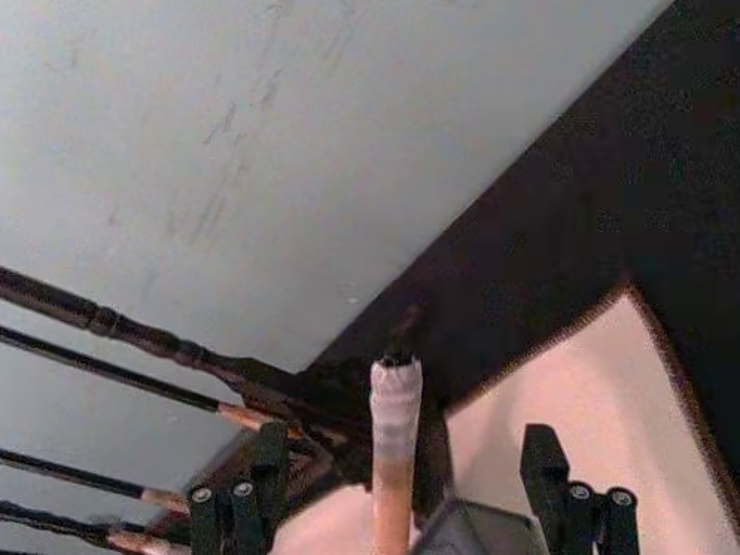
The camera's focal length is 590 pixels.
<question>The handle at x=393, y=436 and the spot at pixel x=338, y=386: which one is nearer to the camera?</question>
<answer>The handle at x=393, y=436.</answer>
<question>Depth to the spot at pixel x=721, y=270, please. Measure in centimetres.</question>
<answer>24.1 centimetres.</answer>
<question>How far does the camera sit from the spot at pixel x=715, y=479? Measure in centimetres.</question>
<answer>20.8 centimetres.</answer>
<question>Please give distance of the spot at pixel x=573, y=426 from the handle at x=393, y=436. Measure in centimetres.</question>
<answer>13.2 centimetres.</answer>
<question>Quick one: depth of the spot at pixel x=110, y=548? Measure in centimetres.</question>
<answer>43.5 centimetres.</answer>
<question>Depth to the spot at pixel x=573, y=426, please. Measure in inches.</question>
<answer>10.8 inches.</answer>
